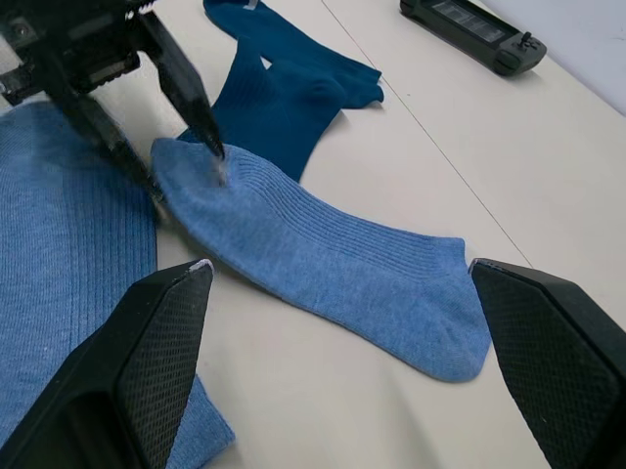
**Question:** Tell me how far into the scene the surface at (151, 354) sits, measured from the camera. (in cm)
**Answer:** 6.6 cm

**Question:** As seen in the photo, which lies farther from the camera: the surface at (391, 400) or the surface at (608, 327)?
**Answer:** the surface at (391, 400)

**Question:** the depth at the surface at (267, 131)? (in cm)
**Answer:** 27.7 cm

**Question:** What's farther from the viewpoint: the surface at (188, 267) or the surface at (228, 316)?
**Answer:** the surface at (228, 316)

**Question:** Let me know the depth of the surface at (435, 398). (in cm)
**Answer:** 18.9 cm

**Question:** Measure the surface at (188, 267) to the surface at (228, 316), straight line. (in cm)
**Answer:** 10.0 cm

